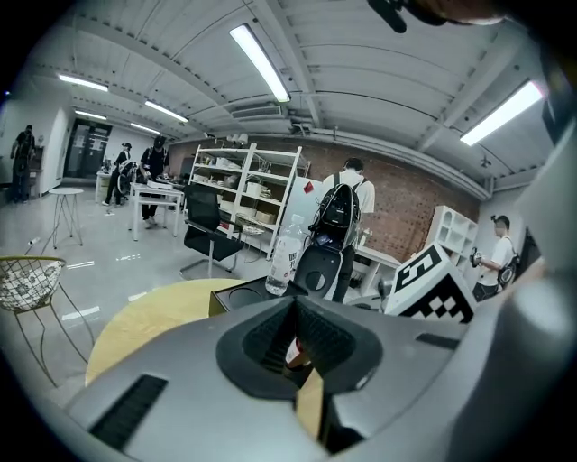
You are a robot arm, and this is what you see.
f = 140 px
Operator: Tell which is farther away: point (269, 115) or the box at (242, 295).
1: point (269, 115) 2: the box at (242, 295)
Robot: 1
Operator: Which would the camera see as farther away: point (274, 171) or point (208, 313)?
1: point (208, 313) 2: point (274, 171)
Robot: 2
Operator: How far is point (398, 215) from me, looking through this camera?
1: 210 cm 2: 335 cm 3: 83 cm 4: 132 cm
Robot: 1
Operator: Distance of point (270, 260) from the lens?
1: 493 cm 2: 709 cm 3: 343 cm 4: 239 cm
Robot: 4
Operator: Point (309, 188) — depth?
1: 359 cm 2: 203 cm 3: 632 cm 4: 1116 cm
Robot: 2
Operator: please estimate depth for point (269, 217)
1: 228 cm 2: 119 cm
Robot: 1
